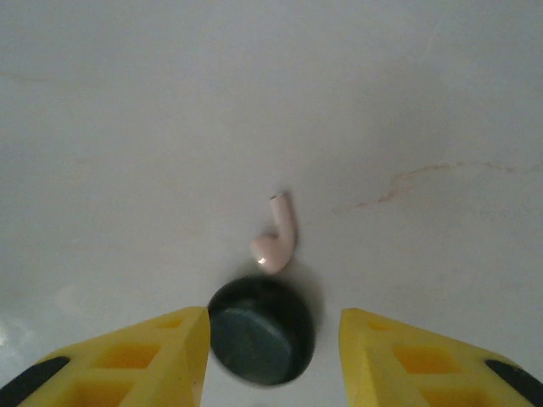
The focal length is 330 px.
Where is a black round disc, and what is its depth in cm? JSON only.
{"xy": [260, 330], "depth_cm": 13.4}
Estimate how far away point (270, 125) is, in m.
0.13
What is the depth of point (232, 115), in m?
0.13
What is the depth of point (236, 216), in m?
0.14
